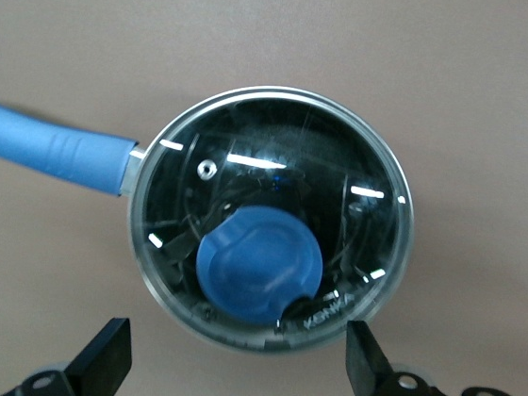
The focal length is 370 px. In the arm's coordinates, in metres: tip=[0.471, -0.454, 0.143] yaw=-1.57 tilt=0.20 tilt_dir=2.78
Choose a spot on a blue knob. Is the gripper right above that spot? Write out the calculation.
Blue knob: pixel (258, 260)
Going straight down, the gripper lands at: (244, 305)
Offset right in the picture: about 0.007 m
Offset up in the picture: about 0.022 m
Picture right, in the arm's axes = (cos(yaw), sin(yaw)) = (cos(-1.57), sin(-1.57)) = (0.001, -1.000)
Picture up, in the arm's axes = (-sin(yaw), cos(yaw)) = (1.000, 0.001)
Move = offset right * picture right + offset up * picture up = 0.007 * (0.001, -1.000) + 0.022 * (1.000, 0.001) = (0.022, -0.007) m
Target = tip + move = (0.471, -0.454) + (0.022, -0.007) = (0.493, -0.461) m
Length of the move = sqrt(0.022^2 + (-0.007)^2) = 0.023 m
Lined up (within 0.02 m)? 0.023 >= 0.02, so no
